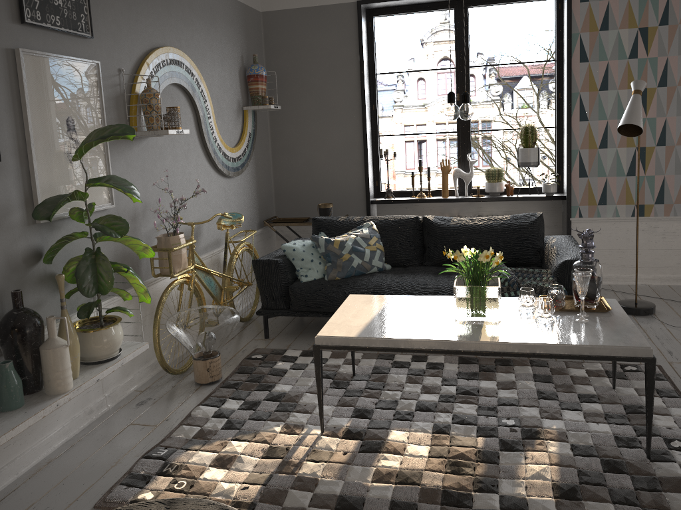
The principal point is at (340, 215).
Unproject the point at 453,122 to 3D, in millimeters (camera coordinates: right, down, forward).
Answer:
(6782, -5563, 35398)

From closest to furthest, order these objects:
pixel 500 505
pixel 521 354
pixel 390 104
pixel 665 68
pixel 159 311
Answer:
pixel 500 505 < pixel 521 354 < pixel 159 311 < pixel 665 68 < pixel 390 104

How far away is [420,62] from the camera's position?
3533 cm

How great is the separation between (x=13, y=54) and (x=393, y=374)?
2565 millimetres

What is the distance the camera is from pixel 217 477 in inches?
98.1

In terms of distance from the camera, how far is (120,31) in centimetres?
344

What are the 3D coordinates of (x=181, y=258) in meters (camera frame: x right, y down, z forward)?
(-0.97, 0.27, 3.57)

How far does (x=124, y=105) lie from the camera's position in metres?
3.46

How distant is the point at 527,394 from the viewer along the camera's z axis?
10.2 ft

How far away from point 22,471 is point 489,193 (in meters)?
4.26

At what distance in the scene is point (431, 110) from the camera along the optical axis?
35585 millimetres

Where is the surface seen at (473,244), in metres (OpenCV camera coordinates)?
(0.96, 0.22, 4.28)

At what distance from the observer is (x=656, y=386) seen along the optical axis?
312 centimetres

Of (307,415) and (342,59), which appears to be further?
(342,59)

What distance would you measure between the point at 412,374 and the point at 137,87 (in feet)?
7.75

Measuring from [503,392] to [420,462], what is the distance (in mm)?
843

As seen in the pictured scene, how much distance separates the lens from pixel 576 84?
5028 millimetres

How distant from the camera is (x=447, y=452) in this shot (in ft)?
8.49

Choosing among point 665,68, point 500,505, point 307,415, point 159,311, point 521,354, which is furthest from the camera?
point 665,68

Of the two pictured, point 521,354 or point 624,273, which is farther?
point 624,273

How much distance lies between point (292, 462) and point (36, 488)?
3.60ft

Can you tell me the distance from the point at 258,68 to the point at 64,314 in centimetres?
306

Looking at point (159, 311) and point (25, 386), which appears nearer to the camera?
point (25, 386)
